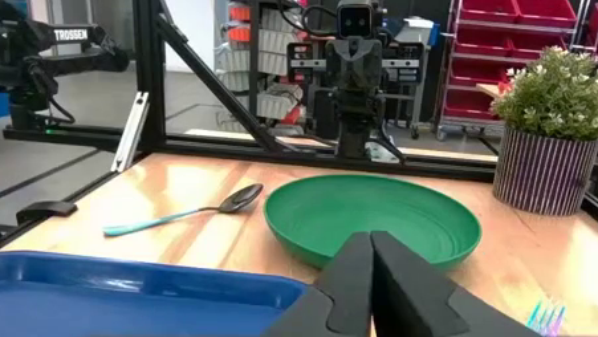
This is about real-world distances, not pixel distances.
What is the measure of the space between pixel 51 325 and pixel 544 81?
622 millimetres

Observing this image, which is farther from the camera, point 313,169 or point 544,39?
point 544,39

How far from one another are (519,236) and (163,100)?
61.1 centimetres

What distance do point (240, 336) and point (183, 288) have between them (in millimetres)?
75

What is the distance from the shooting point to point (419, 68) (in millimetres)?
568

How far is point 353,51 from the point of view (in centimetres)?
56.5

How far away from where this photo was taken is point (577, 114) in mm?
544

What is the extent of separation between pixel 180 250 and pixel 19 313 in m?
0.152

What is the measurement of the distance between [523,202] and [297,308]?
2.116 ft

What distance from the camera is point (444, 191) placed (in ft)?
2.224

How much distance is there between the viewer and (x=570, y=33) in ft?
12.626

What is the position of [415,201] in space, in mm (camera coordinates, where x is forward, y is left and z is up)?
(568, -157, -44)

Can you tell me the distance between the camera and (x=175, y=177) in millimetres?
675

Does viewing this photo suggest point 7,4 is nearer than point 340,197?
No

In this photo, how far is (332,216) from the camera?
0.549m

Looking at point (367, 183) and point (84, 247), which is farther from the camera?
point (367, 183)

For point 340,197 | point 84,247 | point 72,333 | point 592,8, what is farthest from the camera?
point 592,8

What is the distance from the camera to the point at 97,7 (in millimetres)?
4918

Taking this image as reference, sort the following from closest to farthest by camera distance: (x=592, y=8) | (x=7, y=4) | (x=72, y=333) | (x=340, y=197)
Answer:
(x=72, y=333), (x=340, y=197), (x=7, y=4), (x=592, y=8)

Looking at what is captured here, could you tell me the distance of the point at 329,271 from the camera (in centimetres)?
8.0

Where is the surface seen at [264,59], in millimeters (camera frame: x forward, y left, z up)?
(2720, 212, 684)

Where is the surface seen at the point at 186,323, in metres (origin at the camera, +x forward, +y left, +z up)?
(0.355, 0.092, -0.127)

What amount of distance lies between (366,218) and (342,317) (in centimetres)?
50.1
